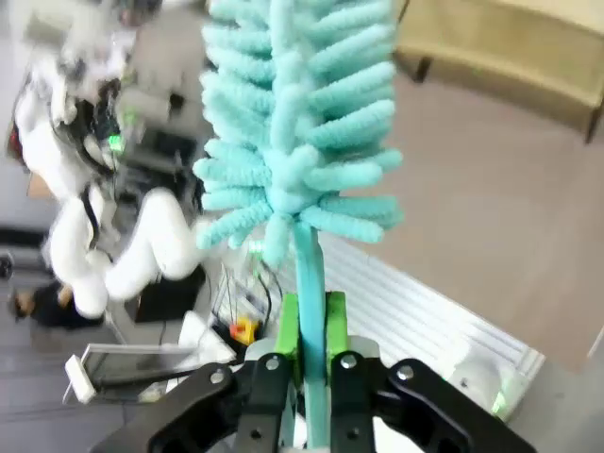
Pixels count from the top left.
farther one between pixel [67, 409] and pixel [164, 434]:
pixel [67, 409]
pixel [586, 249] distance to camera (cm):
46.7
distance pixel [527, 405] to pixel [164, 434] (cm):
161.8
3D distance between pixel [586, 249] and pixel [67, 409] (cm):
417.0
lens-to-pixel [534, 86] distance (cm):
53.1
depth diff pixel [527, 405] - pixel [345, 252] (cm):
16.5
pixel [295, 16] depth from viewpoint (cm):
9.0
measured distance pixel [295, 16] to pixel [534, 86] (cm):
68.7
